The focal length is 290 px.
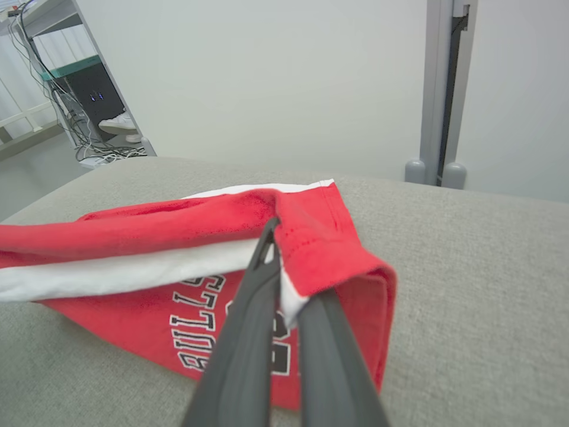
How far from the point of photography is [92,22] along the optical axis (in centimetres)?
86.8

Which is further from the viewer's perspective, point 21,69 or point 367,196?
point 21,69

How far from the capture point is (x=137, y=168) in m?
0.53

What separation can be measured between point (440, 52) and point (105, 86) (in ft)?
6.97

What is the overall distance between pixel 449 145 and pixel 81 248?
590mm

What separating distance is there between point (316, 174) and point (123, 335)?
0.975 feet

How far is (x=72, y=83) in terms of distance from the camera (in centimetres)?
177.8

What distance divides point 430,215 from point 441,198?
4.0cm

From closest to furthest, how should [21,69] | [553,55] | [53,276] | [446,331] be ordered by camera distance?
[53,276], [446,331], [553,55], [21,69]

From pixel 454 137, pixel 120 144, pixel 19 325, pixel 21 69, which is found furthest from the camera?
pixel 21 69

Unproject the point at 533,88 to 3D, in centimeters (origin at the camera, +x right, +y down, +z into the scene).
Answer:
(37.8, -19.0, 41.9)

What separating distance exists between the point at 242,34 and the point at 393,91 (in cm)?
35.2

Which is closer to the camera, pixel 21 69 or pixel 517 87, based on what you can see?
pixel 517 87

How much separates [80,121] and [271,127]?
1835 mm

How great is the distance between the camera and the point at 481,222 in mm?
256

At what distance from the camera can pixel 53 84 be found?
1769 mm

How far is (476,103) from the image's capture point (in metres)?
0.47

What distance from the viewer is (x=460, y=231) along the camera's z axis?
0.817ft

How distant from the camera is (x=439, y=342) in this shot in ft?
0.57

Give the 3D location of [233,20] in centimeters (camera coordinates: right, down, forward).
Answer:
(-11.0, -41.9, 61.8)

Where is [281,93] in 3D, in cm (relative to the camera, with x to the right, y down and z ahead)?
(-0.7, -27.7, 66.6)

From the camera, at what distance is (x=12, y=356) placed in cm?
23.4

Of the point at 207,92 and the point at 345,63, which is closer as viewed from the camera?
the point at 345,63
